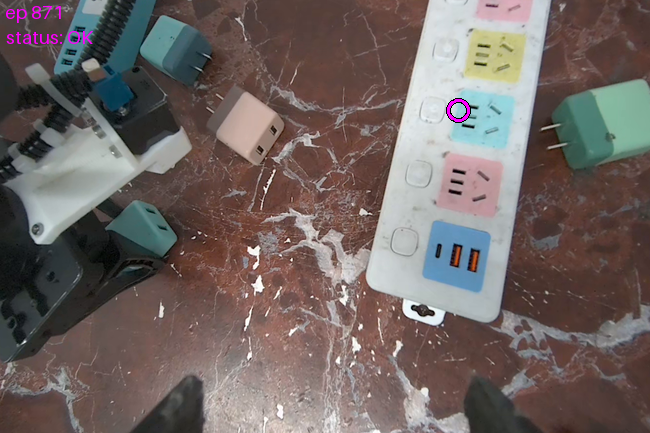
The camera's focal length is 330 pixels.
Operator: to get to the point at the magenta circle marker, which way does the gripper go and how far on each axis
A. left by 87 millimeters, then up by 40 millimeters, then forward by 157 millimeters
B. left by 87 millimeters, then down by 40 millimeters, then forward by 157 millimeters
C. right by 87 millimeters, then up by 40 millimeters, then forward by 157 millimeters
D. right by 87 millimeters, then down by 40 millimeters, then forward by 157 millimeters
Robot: C
